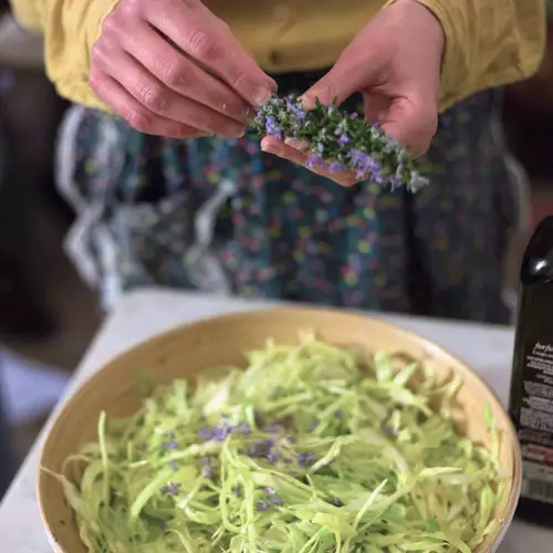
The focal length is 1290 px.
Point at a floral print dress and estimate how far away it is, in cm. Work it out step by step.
Pixel: (290, 218)
Endpoints: (61, 191), (509, 231)
Apparent size = sqrt((509 - 61)^2 + (231 - 191)^2) = 450 px
Actual size ≈ 38.1 cm
Depth = focal length * actual size / apparent size = 1290 * 38.1 / 450 = 109.2 cm
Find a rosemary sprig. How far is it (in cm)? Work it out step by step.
Pixel: (340, 142)
Endpoints: (260, 108), (426, 179)
Apparent size = sqrt((426 - 260)^2 + (179 - 108)^2) = 181 px
Actual size ≈ 9.9 cm
Depth = focal length * actual size / apparent size = 1290 * 9.9 / 181 = 70.6 cm
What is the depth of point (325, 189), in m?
1.03
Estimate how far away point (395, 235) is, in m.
1.05
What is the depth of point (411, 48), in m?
0.77
